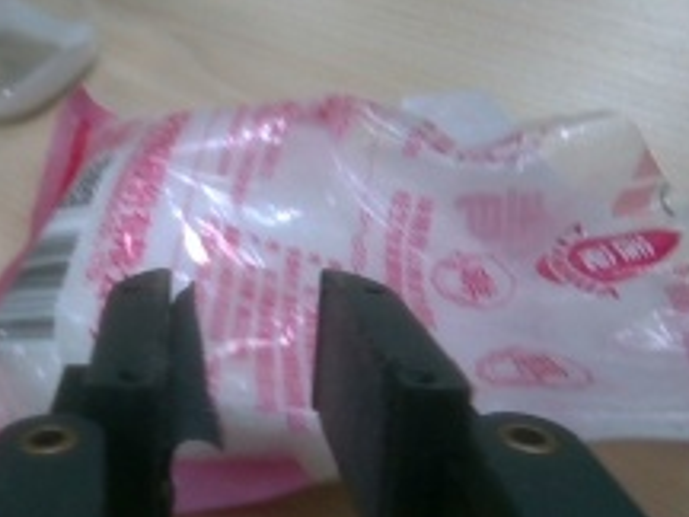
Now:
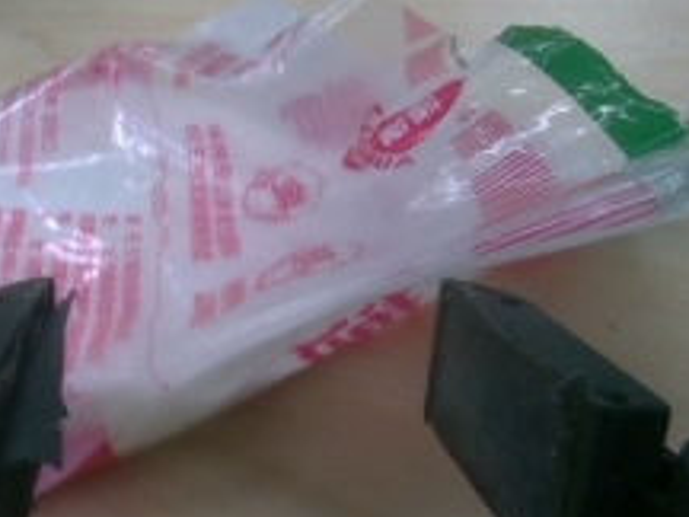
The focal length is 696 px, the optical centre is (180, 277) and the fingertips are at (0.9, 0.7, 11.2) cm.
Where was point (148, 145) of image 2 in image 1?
[355, 197]
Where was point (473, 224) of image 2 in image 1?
out of view
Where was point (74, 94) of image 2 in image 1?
[299, 131]
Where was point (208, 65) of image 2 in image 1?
[436, 143]
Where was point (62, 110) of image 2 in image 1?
[285, 142]
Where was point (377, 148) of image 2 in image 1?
[579, 268]
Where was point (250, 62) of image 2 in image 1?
[470, 151]
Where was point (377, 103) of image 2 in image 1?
[578, 222]
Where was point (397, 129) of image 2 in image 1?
[601, 256]
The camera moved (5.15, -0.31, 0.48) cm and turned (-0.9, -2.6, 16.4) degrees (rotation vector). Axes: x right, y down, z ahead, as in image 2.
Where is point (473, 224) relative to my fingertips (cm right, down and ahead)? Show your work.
Same point in image 1: out of view, so can't triangulate
Depth: about 10.7 cm
Right of the camera = (x - centre x) * depth / focal length = (473 - 180) * 10.7 / 696 = 4.5 cm
Down from the camera = (y - centre y) * depth / focal length = (224 - 277) * 10.7 / 696 = -0.8 cm
Offset = (right, down, depth) - fingertips = (4.5, -0.8, 10.7) - (0.9, 0.7, 11.2) = (3.6, -1.5, -0.5) cm
Would closing now pinch that exact spot? maybe
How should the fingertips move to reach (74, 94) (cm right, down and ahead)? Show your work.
Same point in image 1: (299, 131)
Lens distortion: small
Without the rotation = (299, 131) rotated by (0.9, 2.6, -16.4) degrees = (284, 86)
Parallax in x = 284 - 74 = 210 px
Pixels from centre = 284 - 180 = 104 px
Depth = (focal length * move right - pixels from centre * move ahead) / parallax = (696 * 5.15 - 104 * 0.48) / 210 = (3584.4 - 49.92) / 210 = 3534.48 / 210 = 16.8 cm
Right of the camera = (x - centre x) * depth / focal length = (74 - 180) * 16.8 / 696 = -2.6 cm
Down from the camera = (y - centre y) * depth / focal length = (94 - 277) * 16.8 / 696 = -4.4 cm
Offset = (right, down, depth) - fingertips = (-2.6, -4.4, 16.8) - (0.9, 0.7, 11.2) = (-3.5, -5.1, 5.6) cm
Would closing now pinch that exact spot? no
